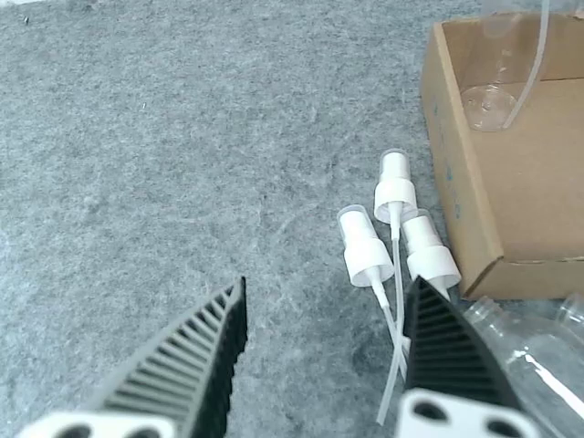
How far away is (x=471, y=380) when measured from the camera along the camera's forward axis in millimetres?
83

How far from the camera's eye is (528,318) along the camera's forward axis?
193mm

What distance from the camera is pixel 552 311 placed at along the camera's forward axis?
195 mm

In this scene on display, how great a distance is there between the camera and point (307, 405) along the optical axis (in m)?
0.194

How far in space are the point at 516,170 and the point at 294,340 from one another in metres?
0.163

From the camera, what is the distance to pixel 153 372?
8.7 cm

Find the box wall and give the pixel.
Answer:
(456,174)

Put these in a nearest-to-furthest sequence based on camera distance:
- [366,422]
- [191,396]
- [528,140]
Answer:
[191,396] → [366,422] → [528,140]

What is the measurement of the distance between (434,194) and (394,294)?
0.067 metres

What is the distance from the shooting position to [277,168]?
0.844ft

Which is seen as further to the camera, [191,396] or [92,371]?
[92,371]

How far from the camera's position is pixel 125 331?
0.721 ft

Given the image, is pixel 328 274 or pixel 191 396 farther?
pixel 328 274

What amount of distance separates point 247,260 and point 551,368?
153mm

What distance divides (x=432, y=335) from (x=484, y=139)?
0.196m

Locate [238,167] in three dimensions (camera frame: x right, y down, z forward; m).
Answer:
(-0.034, -0.035, 0.261)

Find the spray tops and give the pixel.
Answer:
[365,247]

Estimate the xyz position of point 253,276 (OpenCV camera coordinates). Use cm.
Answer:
(-2.1, 2.9, 22.4)

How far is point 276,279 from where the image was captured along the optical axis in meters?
0.223
